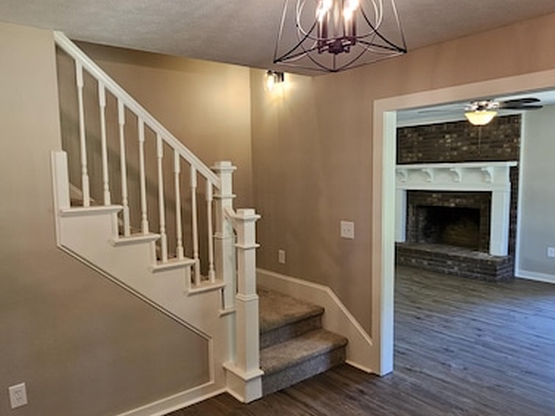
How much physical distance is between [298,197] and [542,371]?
228cm

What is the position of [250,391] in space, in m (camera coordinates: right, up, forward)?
(-0.19, -1.23, 2.81)

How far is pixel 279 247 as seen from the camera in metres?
3.93

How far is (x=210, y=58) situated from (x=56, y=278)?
67.8 inches

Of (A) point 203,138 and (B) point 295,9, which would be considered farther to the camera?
(A) point 203,138

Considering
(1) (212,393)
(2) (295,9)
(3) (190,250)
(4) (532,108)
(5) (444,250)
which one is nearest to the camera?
(2) (295,9)

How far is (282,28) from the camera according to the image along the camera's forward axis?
7.66 feet

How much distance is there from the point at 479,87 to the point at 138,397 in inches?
109

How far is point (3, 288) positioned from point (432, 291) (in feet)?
15.8

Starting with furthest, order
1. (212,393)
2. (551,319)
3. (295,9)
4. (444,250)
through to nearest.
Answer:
(444,250) > (551,319) > (212,393) > (295,9)

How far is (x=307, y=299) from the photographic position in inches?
146

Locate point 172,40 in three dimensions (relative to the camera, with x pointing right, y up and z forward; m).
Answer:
(-0.62, 0.98, 2.47)

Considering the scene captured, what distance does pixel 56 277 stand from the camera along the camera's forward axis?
2.23 metres

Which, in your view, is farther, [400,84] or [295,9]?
[400,84]

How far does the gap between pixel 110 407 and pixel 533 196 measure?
5.90 m

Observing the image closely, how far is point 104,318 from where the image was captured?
7.89 ft

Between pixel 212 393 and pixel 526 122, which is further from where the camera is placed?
pixel 526 122

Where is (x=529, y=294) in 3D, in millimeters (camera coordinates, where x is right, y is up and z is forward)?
(3033, -1061, 5393)

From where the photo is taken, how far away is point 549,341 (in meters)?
3.93

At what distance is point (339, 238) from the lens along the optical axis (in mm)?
3404

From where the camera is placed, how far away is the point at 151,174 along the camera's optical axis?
3.37m

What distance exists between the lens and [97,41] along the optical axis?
8.11 ft

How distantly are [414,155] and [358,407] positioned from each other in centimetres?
505
